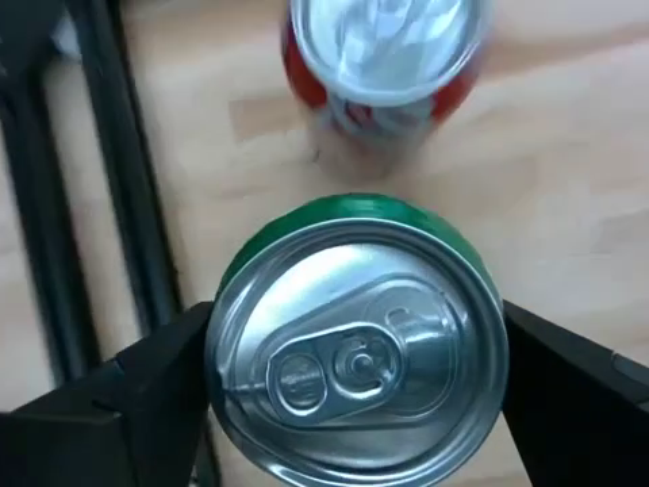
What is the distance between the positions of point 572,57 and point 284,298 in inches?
9.32

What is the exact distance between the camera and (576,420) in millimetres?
72

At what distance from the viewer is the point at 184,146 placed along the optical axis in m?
0.251

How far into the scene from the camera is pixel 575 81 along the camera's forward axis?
0.239 meters

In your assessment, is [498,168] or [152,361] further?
[498,168]

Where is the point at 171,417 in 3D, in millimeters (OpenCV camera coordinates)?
(-27, 31, 76)

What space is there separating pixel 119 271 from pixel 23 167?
77 millimetres

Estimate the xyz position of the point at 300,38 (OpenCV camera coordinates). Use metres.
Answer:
(-0.007, -0.058, 0.123)

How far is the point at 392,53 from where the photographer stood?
12.1 centimetres

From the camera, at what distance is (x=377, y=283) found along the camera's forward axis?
8.6 cm

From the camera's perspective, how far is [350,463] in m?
0.087

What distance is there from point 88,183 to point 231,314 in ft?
0.681

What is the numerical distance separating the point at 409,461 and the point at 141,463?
0.166 ft

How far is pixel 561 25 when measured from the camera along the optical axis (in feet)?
0.788

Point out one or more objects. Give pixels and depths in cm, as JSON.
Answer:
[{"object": "green can", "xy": [356, 357], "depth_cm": 8.6}, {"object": "red can", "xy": [383, 61], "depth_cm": 12.1}]

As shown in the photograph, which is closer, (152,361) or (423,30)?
(152,361)

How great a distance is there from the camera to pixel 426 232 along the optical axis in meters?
0.087

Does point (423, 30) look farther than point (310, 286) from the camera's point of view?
Yes
